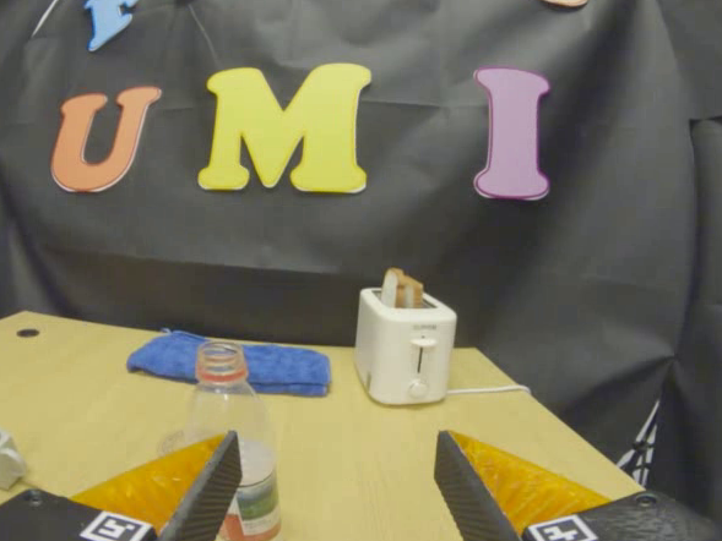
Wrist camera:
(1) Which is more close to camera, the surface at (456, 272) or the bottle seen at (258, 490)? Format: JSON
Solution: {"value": "bottle seen at (258, 490)"}
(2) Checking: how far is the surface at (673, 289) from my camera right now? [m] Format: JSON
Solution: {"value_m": 0.631}
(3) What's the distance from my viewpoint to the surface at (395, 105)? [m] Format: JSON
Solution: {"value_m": 0.716}
